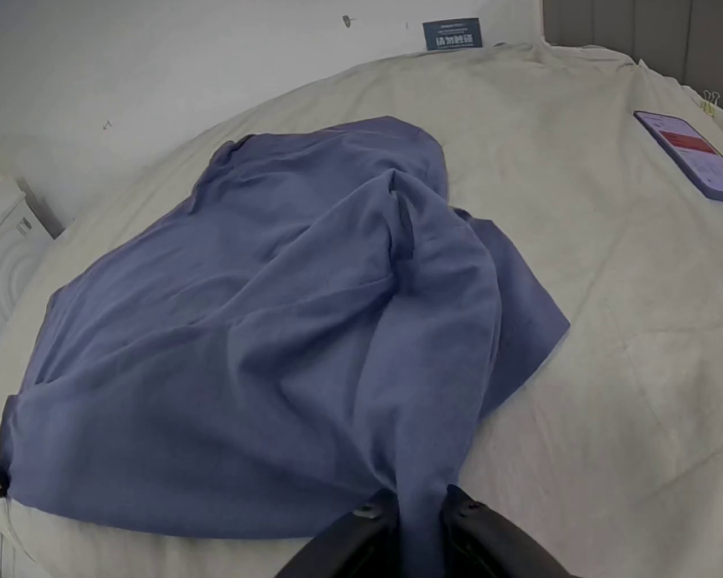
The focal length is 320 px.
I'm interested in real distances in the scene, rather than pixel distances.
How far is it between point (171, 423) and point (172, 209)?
1.114ft

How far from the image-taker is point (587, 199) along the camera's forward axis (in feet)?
0.59

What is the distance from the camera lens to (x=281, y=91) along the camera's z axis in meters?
0.98

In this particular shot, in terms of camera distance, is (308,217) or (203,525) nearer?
(203,525)

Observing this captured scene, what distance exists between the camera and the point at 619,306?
0.12m

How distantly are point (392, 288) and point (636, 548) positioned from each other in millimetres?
168

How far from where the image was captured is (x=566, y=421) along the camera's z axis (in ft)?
0.34

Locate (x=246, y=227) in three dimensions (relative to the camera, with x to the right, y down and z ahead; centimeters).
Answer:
(-10.4, -5.7, 28.3)

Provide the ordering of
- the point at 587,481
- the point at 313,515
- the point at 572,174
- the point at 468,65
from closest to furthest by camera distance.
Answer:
the point at 587,481 → the point at 313,515 → the point at 572,174 → the point at 468,65

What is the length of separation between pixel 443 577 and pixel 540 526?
0.146ft

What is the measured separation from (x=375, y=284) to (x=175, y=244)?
10.20 inches

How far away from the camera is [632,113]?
245 millimetres

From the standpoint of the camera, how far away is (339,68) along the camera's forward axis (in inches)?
36.57

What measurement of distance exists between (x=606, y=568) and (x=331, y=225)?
0.740 ft

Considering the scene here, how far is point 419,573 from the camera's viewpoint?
0.07m

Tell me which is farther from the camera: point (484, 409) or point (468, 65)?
point (468, 65)

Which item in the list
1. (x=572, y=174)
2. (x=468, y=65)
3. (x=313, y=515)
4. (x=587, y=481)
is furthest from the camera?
(x=468, y=65)

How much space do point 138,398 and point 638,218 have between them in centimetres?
33.4

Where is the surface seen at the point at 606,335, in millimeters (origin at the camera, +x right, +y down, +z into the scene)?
(111, 17, 118)

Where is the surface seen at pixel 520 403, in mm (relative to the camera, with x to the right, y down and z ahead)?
(66, 47, 118)

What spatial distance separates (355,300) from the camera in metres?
0.17

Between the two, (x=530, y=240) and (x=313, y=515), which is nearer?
(x=313, y=515)

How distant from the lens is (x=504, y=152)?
0.790ft
